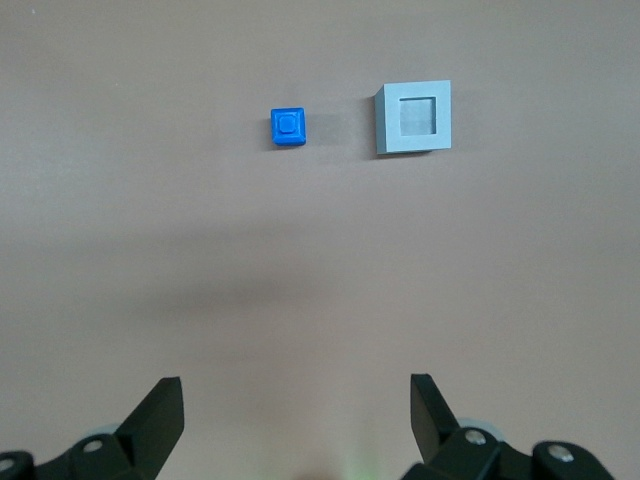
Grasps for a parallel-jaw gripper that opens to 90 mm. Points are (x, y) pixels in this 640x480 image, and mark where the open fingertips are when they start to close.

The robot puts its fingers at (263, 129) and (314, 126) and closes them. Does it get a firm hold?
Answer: Yes

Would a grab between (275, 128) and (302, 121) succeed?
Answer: No

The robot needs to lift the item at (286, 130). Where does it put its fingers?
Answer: [[265, 128], [312, 126]]

